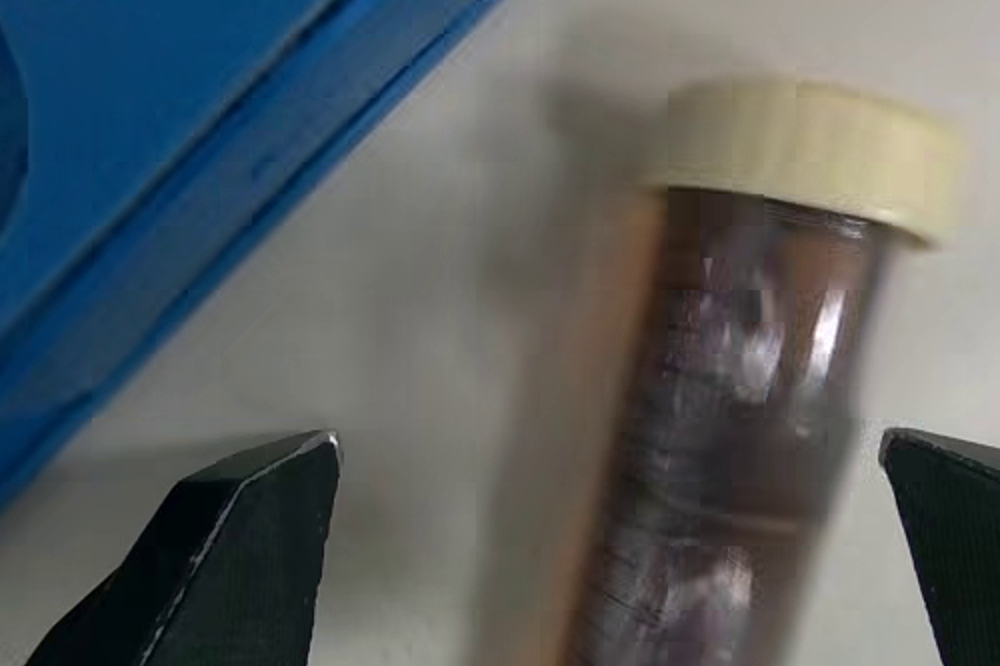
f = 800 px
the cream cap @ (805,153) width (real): 1.4 cm
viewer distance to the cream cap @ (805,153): 8.6 cm
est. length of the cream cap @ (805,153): 3.6 cm
